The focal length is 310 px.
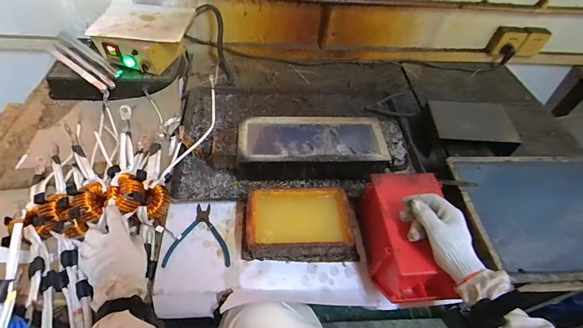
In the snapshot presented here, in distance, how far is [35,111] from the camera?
0.87 metres

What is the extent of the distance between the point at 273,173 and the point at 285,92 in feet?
1.19

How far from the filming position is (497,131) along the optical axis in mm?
844

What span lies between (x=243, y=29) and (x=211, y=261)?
797mm

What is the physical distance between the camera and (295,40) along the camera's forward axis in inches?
42.92

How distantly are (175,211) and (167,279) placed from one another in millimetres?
151

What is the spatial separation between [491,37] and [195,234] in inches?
50.25

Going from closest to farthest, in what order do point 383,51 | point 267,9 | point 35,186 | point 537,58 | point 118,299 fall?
point 118,299
point 35,186
point 267,9
point 383,51
point 537,58

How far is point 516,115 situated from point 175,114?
1128mm

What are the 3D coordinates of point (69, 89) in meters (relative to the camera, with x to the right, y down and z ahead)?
(-0.632, -0.214, 0.884)

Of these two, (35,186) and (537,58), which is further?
(537,58)

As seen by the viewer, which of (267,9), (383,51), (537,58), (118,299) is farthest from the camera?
(537,58)

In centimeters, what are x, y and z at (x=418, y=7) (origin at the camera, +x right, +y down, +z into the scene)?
(44.4, -54.7, 108.2)

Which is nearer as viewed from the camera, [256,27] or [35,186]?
[35,186]

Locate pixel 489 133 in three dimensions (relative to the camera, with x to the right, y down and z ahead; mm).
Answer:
(550, -85, 863)

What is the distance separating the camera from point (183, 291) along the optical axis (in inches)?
22.20

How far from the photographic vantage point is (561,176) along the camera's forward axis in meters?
0.93

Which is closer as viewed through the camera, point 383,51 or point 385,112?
point 385,112

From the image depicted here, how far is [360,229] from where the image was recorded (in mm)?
671

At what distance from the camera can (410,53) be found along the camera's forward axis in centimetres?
119.6

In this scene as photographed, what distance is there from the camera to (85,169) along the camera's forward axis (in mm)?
622

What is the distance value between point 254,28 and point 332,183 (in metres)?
0.64

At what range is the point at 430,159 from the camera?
90.5cm
